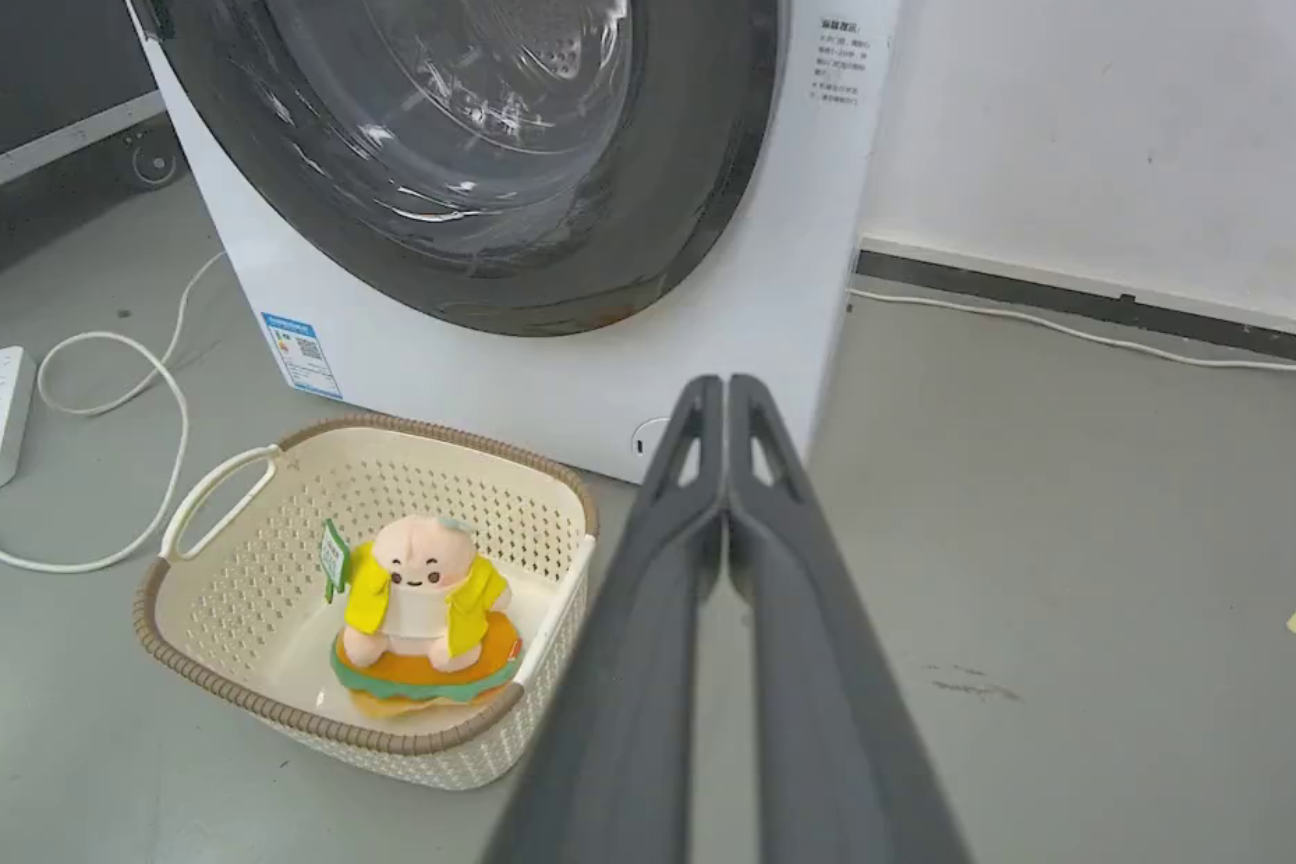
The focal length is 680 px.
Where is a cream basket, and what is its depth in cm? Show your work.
Pixel: (238, 622)
Opposite edges: (306, 744), (431, 425)
Apparent size = √((431 − 306)² + (744 − 425)²) = 343 px
Actual size ≈ 25.5 cm
Depth = focal length × actual size / apparent size = 680 × 25.5 / 343 = 50.6 cm
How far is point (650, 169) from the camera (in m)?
0.440
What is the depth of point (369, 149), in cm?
55.8
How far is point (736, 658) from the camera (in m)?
0.588
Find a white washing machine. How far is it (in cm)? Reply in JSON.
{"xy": [517, 64], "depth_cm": 50.6}
